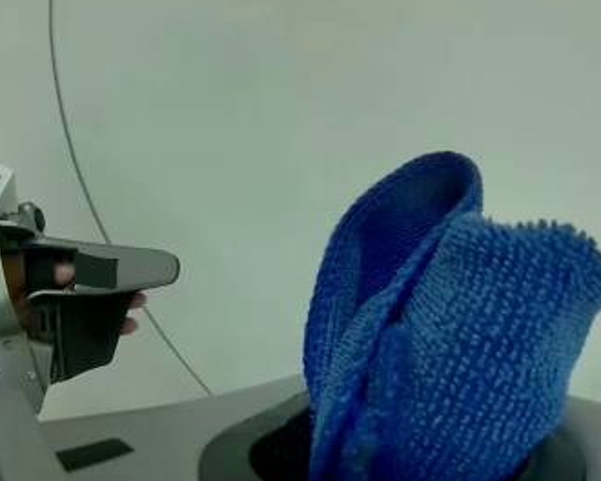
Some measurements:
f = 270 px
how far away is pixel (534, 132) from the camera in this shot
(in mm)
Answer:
486 mm
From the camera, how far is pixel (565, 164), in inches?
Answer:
17.7 in
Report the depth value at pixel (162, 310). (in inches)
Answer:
26.6 in
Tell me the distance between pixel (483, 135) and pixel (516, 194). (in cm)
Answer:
18.4 cm
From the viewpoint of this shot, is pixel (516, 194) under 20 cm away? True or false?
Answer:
false
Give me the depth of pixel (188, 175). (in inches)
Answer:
28.9 in
